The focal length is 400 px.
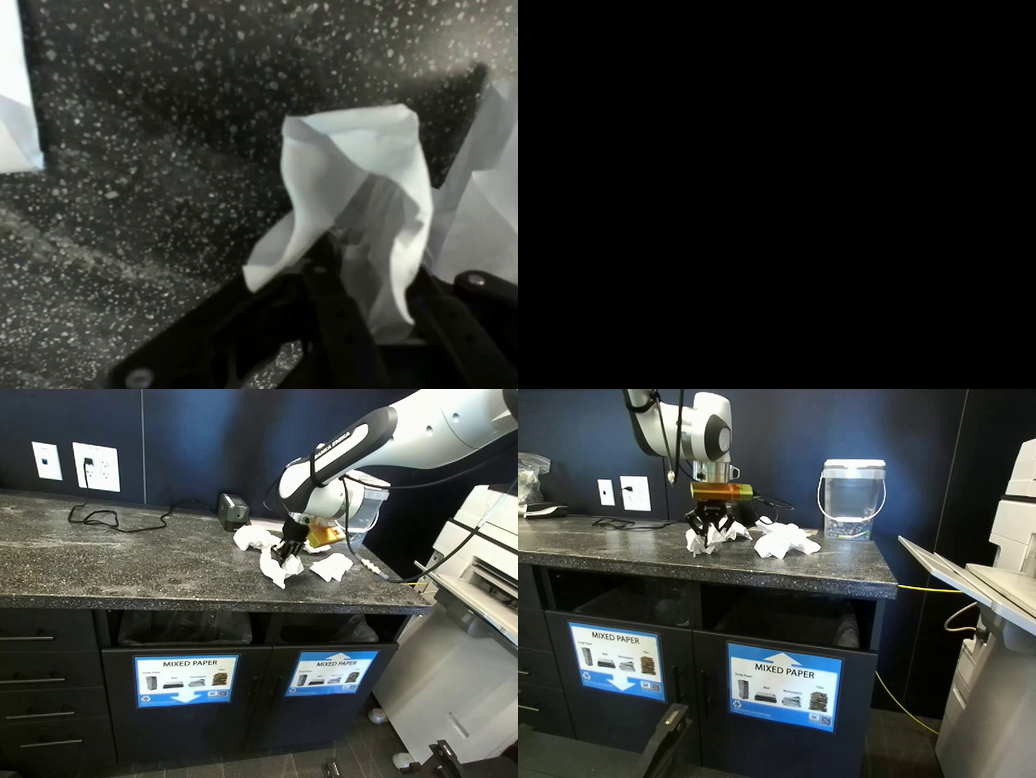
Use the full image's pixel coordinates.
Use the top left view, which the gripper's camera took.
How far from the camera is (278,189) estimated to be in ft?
0.543

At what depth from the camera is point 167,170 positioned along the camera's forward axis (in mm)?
161

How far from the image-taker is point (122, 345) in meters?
0.207

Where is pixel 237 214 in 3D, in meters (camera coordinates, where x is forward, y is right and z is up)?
(0.171, -0.009, -0.009)

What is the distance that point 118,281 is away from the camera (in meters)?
0.187

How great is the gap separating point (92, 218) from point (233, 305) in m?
0.093

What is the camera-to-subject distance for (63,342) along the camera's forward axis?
20.5cm

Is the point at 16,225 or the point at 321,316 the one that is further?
the point at 16,225

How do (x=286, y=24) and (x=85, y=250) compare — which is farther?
(x=85, y=250)

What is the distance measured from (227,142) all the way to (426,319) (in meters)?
0.095

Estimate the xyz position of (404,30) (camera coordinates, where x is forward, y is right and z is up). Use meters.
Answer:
(0.137, 0.051, 0.057)

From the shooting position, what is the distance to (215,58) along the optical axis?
140 mm

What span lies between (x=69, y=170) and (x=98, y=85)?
0.038 m

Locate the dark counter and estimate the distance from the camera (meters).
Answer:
(141, 205), 0.168 meters

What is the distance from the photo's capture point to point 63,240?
176 millimetres

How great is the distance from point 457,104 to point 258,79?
0.077m

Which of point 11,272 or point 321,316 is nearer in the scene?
point 321,316

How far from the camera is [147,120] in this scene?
151 millimetres
